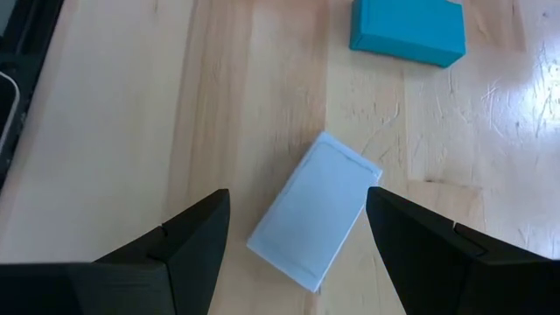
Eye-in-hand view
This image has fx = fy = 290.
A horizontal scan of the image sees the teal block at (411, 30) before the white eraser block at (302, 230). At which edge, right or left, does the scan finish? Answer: left
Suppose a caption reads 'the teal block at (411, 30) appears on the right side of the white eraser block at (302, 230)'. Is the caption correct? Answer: yes
